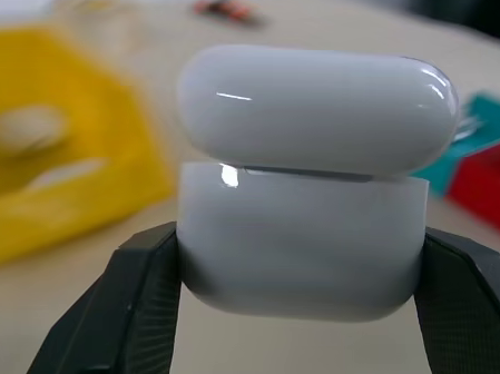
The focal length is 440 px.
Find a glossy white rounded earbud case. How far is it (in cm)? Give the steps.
Pixel: (303, 227)
Opposite edges: (303, 316), (322, 51)
Apparent span = √((322 - 303)² + (316 - 51)²) = 266 px
Actual span ≈ 5.1 cm
Depth = focal length × actual span / apparent span = 440 × 5.1 / 266 = 8.4 cm
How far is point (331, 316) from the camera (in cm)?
8.8
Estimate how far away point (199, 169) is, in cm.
8.7
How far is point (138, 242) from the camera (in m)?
0.084
